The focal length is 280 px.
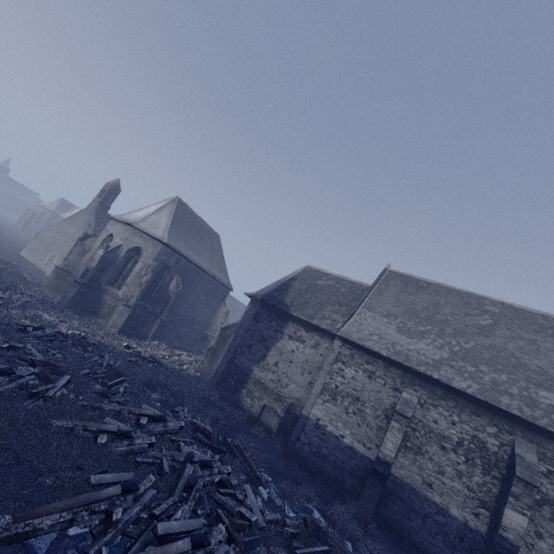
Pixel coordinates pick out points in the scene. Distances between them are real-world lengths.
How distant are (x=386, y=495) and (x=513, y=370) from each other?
829cm

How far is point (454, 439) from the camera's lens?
12055 mm

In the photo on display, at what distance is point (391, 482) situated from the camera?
12.3m

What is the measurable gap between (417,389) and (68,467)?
13.5 meters

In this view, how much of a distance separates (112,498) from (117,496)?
12cm

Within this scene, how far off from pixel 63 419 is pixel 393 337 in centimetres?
1450

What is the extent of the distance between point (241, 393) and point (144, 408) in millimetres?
7968

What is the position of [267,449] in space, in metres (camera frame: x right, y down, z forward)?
(-0.47, 8.85, 14.20)

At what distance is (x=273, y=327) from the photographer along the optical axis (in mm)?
18422

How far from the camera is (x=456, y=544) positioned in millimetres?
10750

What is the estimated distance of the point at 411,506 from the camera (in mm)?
11711

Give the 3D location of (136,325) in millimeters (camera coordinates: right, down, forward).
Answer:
(-11124, 3868, 21906)

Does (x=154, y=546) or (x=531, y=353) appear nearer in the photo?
(x=154, y=546)

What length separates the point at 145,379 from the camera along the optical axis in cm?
1398

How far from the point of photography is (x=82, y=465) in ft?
21.7

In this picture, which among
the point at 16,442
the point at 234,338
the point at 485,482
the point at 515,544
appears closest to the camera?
the point at 16,442

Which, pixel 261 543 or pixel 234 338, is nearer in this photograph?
pixel 261 543

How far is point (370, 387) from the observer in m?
14.2

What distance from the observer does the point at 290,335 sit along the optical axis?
58.2 ft

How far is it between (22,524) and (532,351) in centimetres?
1925

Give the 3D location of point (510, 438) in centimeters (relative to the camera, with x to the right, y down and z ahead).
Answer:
(958, 663, 1138)

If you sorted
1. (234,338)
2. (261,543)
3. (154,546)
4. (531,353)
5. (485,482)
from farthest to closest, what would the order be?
(234,338) → (531,353) → (485,482) → (261,543) → (154,546)

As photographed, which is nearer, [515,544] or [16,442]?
[16,442]
